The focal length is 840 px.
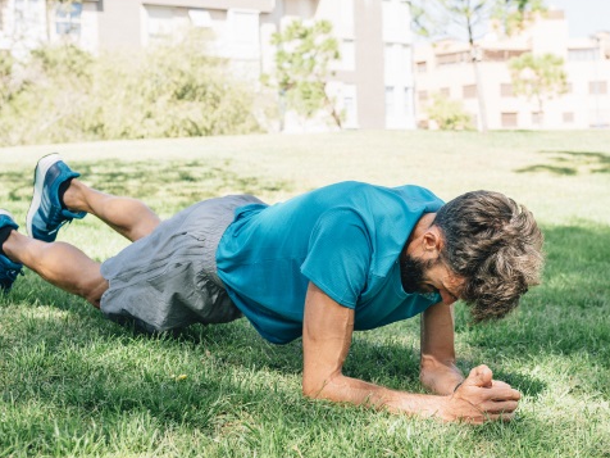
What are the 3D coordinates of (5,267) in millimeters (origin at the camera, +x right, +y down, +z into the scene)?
(-1433, 184, 4267)

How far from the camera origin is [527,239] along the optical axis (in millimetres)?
2629

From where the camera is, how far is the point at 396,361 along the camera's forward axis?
12.0ft

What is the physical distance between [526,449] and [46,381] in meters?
1.65

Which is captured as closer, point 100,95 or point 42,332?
point 42,332

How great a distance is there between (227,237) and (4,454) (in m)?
1.22

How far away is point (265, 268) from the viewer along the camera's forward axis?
10.2 feet

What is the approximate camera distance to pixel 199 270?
11.0ft

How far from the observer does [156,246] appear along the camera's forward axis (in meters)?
3.55

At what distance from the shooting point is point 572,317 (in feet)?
14.9

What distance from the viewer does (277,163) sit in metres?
14.3

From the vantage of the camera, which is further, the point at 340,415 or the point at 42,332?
the point at 42,332

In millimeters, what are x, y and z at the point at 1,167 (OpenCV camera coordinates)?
(-4328, -894, 12696)

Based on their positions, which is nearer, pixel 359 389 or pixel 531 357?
pixel 359 389

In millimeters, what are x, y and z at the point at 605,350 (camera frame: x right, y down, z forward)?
(1454, 593, 3934)

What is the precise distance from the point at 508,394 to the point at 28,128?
23.4m

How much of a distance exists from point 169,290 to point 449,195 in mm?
8358

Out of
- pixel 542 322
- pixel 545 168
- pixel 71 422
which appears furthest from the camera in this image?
pixel 545 168

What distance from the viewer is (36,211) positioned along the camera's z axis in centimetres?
441

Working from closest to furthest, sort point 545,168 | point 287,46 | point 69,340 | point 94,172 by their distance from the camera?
point 69,340
point 94,172
point 545,168
point 287,46

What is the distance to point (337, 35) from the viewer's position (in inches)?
2093

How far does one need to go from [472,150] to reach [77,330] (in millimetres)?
14693

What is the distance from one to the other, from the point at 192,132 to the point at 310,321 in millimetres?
24206
